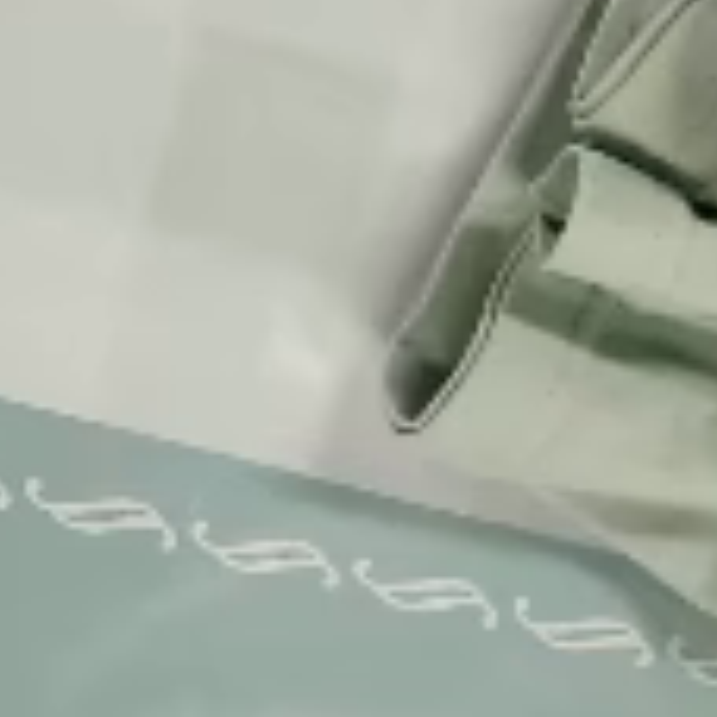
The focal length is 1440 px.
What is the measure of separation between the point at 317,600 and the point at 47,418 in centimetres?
7.3

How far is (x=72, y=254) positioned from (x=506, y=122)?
0.092 metres

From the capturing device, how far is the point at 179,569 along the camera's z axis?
1.029ft

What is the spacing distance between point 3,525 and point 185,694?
2.25 inches

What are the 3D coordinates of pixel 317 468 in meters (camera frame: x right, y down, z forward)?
(-0.009, 0.024, 0.314)

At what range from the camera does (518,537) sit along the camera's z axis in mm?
324

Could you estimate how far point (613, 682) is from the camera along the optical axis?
1.096 feet

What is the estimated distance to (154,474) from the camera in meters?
0.309

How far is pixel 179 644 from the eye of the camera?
317 mm

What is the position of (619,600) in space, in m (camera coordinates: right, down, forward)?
(0.058, 0.055, 0.330)

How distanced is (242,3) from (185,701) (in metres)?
0.151

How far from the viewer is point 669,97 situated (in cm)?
29.2

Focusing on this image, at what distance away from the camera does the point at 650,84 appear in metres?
0.290

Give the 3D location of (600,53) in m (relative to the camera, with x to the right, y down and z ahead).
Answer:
(0.045, -0.057, 0.290)

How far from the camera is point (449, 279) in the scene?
0.303 metres

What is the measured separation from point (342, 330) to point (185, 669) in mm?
84

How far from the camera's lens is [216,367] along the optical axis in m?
0.305

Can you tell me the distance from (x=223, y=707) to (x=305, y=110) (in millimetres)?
133
